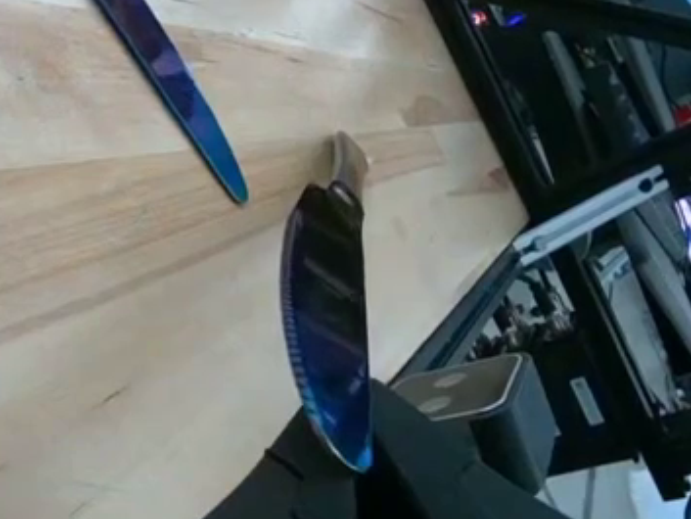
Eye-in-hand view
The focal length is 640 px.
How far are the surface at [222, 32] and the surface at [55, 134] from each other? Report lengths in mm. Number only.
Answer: 128
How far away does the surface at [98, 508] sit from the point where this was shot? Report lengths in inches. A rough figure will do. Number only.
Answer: 6
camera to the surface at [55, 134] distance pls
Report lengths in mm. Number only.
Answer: 183
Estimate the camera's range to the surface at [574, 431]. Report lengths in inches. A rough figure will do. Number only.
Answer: 22
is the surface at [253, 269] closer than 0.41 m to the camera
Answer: Yes
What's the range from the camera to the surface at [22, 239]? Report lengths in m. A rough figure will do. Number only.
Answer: 0.16
